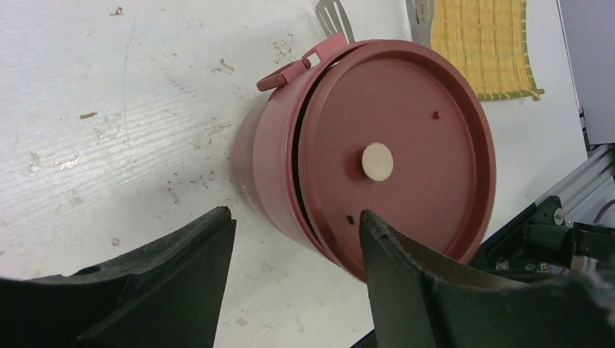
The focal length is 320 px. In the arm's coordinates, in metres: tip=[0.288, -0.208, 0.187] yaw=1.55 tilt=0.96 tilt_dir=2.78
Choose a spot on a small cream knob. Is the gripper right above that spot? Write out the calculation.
Small cream knob: pixel (376, 157)
Going straight down, the gripper lands at: (279, 209)
Gap right in the image ≈ 0.052 m
Gap up in the image ≈ 0.028 m
Image right, in the arm's axes = (cos(yaw), sin(yaw)) = (cos(1.55), sin(1.55)) = (0.021, 1.000)
Image up, in the arm's axes = (-sin(yaw), cos(yaw)) = (-1.000, 0.021)
Move = gap right × image right + gap up × image up = 0.052 × (0.021, 1.000) + 0.028 × (-1.000, 0.021) = (-0.027, 0.053) m
New position = tip + move = (0.288, -0.208) + (-0.027, 0.053) = (0.261, -0.155) m
Length of the move = √((-0.027)² + 0.053²) = 0.059 m
Lined up (within 0.02 m)? 0.059 ≥ 0.02, so no
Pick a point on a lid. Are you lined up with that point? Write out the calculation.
Lid: pixel (396, 155)
Going straight down, the gripper lands at: (279, 209)
Gap right in the image ≈ 0.071 m
Gap up in the image ≈ 0.030 m
Image right, in the arm's axes = (cos(yaw), sin(yaw)) = (cos(1.55), sin(1.55)) = (0.021, 1.000)
Image up, in the arm's axes = (-sin(yaw), cos(yaw)) = (-1.000, 0.021)
Move = gap right × image right + gap up × image up = 0.071 × (0.021, 1.000) + 0.030 × (-1.000, 0.021) = (-0.029, 0.072) m
New position = tip + move = (0.288, -0.208) + (-0.029, 0.072) = (0.259, -0.136) m
Length of the move = √((-0.029)² + 0.072²) = 0.078 m
Lined up (within 0.02 m)? 0.078 ≥ 0.02, so no
